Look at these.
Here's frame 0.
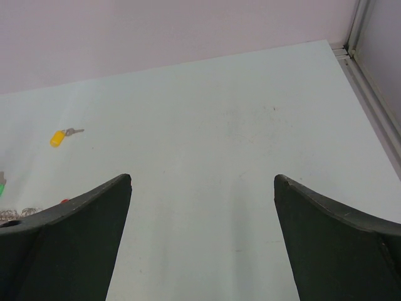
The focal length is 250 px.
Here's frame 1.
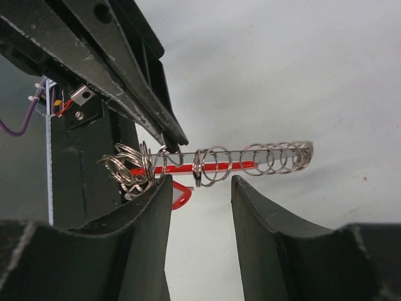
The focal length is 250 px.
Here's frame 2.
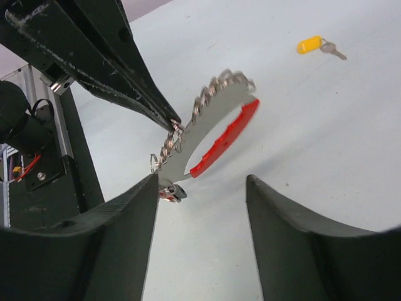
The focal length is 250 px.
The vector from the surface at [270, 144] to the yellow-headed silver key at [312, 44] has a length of 8.6 inches.
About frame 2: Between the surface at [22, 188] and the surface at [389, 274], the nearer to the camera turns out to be the surface at [389, 274].
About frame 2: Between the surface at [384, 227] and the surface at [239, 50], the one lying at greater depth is the surface at [239, 50].
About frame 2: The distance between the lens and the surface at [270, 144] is 14.7 inches.
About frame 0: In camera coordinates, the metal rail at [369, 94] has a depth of 20.7 inches.
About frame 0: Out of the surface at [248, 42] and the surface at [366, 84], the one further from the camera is the surface at [248, 42].
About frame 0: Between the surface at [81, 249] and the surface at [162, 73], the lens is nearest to the surface at [81, 249].
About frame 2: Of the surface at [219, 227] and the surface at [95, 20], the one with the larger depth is the surface at [219, 227].
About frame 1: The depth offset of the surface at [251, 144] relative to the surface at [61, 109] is -5.0 inches.
